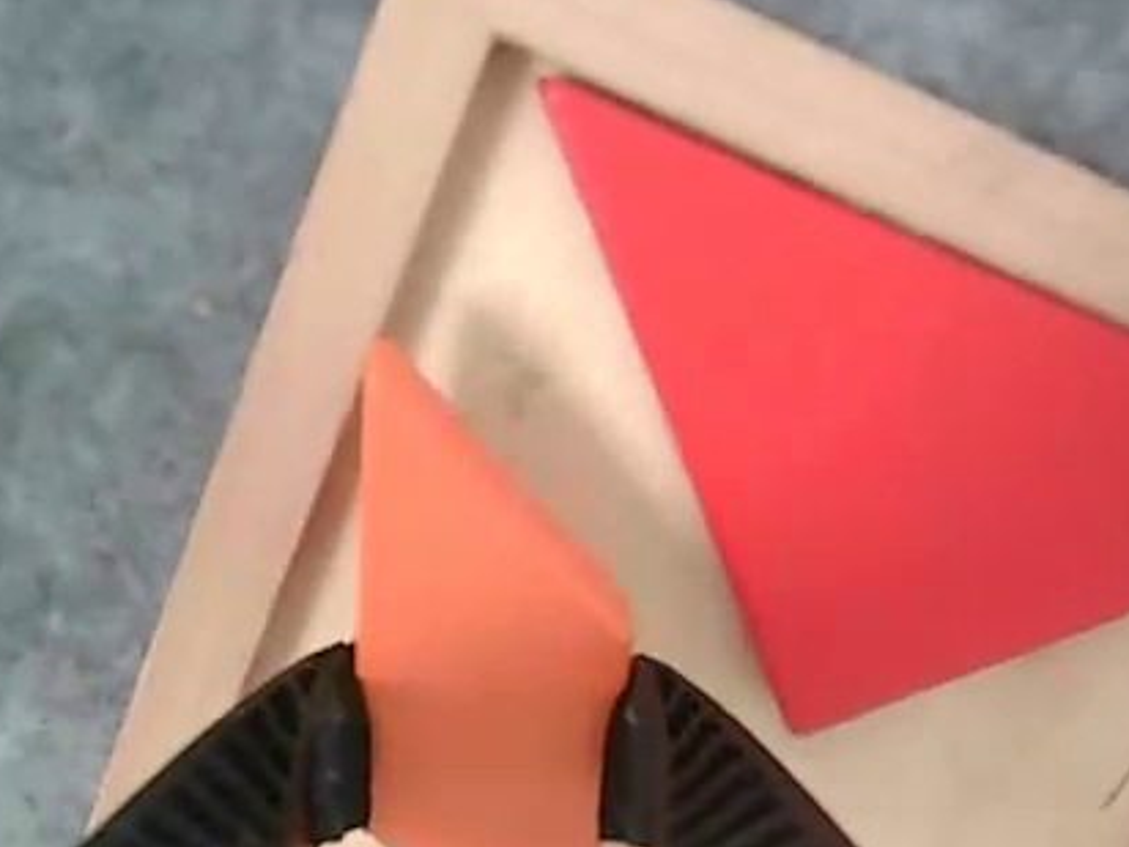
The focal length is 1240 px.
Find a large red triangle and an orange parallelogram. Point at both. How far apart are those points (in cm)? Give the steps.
Large red triangle: pixel (911, 431), depth ≈ 12.1 cm
Orange parallelogram: pixel (469, 640), depth ≈ 11.4 cm
Difference across the image ≈ 4.7 cm
Depth difference = 12.1 - 11.4 = 0.7 cm
Total distance = √(difference across the image² + depth difference²) = √(4.7² + 0.7²) = 4.8 cm
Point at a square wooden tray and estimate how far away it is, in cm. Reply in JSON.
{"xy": [374, 195], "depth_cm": 11.3}
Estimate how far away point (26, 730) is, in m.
0.138
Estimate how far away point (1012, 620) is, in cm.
12.6
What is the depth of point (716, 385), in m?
0.120
